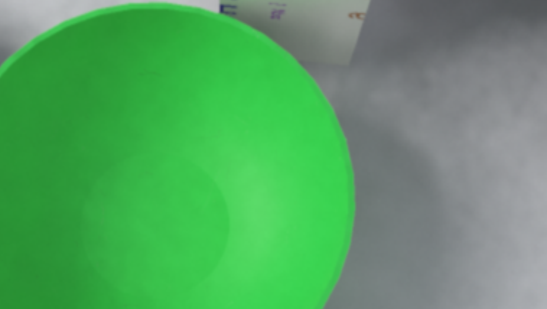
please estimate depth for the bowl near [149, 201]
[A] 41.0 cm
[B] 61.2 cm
B
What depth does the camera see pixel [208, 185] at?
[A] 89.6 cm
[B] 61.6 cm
B
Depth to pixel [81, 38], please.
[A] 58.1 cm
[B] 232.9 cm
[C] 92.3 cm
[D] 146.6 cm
A
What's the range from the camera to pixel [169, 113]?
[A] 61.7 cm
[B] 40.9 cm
A
